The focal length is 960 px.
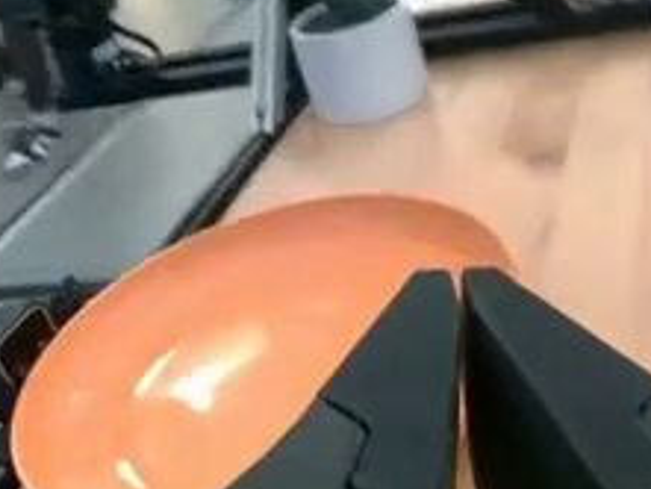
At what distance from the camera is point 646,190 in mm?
533

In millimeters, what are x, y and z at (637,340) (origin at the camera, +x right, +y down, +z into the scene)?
(143, 43, 432)

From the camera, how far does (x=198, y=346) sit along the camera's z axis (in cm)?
52.2

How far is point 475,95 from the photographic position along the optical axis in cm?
71.9

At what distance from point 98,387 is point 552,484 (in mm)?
448

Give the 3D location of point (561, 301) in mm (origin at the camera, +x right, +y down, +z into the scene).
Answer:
(118, 28, 471)

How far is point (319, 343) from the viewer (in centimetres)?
49.8

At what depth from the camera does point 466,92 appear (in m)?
0.729

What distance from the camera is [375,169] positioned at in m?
0.659

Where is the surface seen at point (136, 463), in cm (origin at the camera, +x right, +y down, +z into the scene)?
(-8.5, 9.9, 45.2)

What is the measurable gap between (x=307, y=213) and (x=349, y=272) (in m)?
0.052

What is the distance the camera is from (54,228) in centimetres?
309.5

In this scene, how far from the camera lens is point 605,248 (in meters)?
0.499

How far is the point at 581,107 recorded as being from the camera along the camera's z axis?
649 mm
